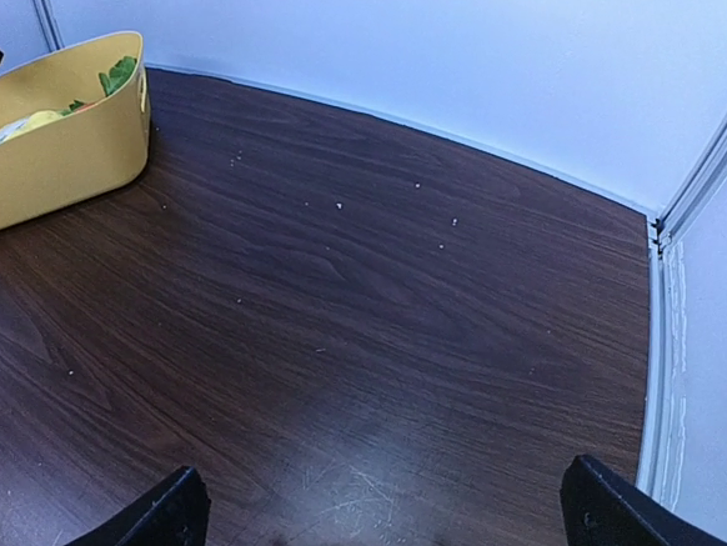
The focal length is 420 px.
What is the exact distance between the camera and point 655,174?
0.416m

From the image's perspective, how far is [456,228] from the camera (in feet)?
1.306

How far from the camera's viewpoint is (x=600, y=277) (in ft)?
1.217

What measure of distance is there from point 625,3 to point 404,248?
0.336 metres

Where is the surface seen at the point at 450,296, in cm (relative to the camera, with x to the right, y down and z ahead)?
(7.3, 2.0, 35.3)

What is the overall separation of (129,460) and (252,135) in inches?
14.62

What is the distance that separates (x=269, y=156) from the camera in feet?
1.477

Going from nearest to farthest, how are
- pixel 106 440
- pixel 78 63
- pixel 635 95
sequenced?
pixel 106 440 → pixel 635 95 → pixel 78 63

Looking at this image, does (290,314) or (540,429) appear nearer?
(540,429)

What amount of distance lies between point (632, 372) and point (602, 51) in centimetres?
32.0

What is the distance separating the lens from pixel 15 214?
14.08 inches

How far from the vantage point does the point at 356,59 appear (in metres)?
0.486

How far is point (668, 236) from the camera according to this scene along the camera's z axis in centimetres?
42.3

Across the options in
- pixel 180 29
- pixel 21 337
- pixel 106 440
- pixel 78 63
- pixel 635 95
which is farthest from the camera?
pixel 180 29

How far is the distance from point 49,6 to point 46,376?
827 millimetres

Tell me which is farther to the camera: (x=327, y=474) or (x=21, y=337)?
(x=21, y=337)

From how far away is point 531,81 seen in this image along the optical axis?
41.4 centimetres

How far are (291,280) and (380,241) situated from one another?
0.088 m

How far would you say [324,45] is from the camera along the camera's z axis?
0.488 metres

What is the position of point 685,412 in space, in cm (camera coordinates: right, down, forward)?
(30.3, 13.6, 30.6)

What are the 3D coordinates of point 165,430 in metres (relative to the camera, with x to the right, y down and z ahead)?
(-0.145, 0.115, 0.274)

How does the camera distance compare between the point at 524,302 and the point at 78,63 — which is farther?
the point at 78,63

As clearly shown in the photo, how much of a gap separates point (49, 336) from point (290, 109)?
383 millimetres
